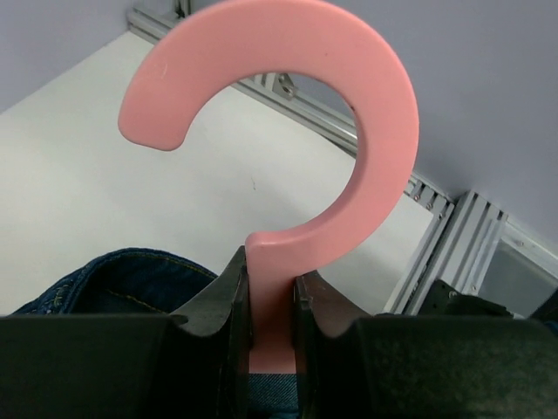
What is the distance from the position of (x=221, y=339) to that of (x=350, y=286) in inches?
20.73

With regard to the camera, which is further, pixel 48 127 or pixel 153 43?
pixel 153 43

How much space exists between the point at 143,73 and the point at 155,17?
71.0 cm

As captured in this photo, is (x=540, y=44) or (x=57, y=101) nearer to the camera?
(x=540, y=44)

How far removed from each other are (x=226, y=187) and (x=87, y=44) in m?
0.378

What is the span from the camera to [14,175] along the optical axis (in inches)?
20.72

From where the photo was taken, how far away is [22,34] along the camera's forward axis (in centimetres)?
51.6

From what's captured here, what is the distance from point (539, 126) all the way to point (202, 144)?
0.538m

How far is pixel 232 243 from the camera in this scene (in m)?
0.549

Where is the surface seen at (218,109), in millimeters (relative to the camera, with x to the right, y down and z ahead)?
(-117, -195, 642)

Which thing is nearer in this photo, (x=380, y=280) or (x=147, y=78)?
(x=147, y=78)

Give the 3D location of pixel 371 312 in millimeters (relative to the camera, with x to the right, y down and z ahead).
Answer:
(148, 160, 547)

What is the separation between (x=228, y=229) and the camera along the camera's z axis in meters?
0.556

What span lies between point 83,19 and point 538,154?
2.612 feet

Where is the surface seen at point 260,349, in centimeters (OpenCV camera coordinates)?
(-0.7, 4.9, 12.3)

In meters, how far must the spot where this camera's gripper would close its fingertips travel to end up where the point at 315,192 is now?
0.470

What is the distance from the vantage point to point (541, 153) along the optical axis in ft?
1.757

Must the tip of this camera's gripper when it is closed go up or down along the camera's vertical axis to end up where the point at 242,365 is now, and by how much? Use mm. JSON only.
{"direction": "down", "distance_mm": 21}

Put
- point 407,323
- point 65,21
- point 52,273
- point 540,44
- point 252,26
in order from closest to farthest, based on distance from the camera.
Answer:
point 407,323, point 252,26, point 540,44, point 52,273, point 65,21

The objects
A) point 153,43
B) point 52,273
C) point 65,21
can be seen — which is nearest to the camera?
point 52,273

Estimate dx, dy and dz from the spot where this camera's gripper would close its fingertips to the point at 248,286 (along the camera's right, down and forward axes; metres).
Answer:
(-0.008, 0.004, -0.042)

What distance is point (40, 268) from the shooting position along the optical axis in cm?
48.3

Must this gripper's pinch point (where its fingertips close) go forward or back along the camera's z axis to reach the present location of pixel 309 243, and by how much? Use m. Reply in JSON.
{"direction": "back", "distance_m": 0.043}

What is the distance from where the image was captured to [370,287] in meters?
0.562

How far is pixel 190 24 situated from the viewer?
7.1cm

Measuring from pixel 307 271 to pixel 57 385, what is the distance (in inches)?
3.37

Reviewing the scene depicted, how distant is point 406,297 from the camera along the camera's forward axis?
572 millimetres
